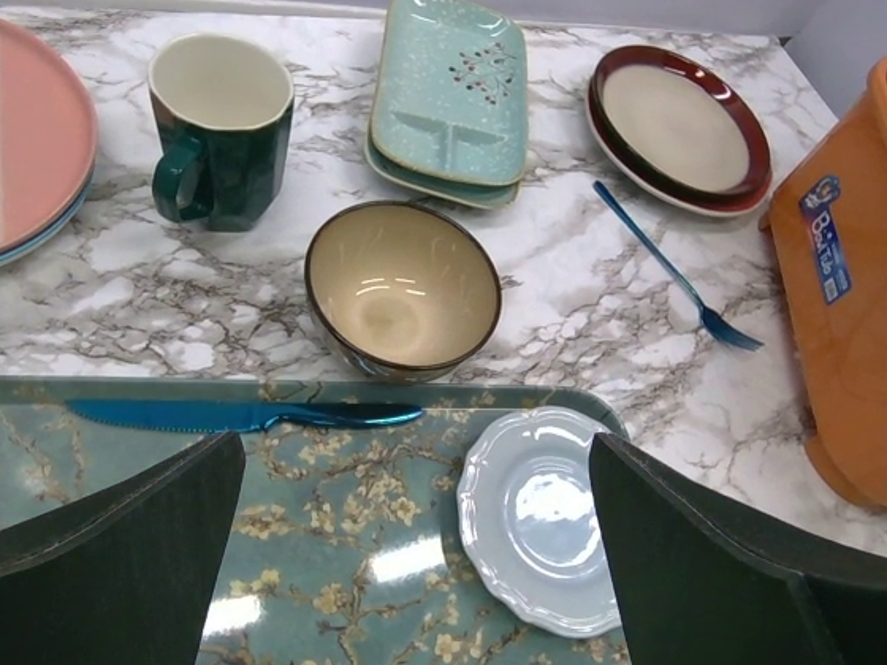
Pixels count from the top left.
The side-to-side move that centers the gripper on the blue knife is 142mm to the left.
Straight-line range from the fingertips to the cream-and-pink plate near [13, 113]: 436mm.
The dark green mug lies roughly 316mm from the fingertips.
